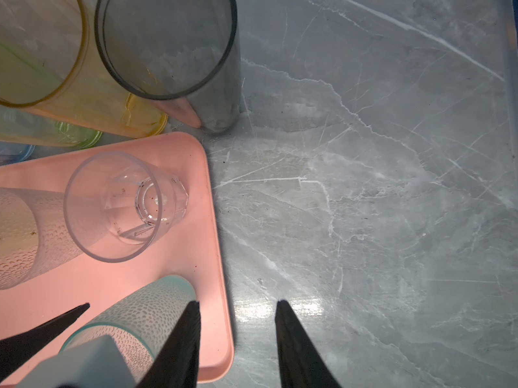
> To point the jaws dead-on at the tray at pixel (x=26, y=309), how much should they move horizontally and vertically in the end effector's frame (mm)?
left by 282 mm / down by 167 mm
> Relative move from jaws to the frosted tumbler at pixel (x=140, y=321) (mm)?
left by 76 mm / down by 64 mm / forward by 39 mm
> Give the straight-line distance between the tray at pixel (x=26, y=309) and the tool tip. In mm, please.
about 350 mm
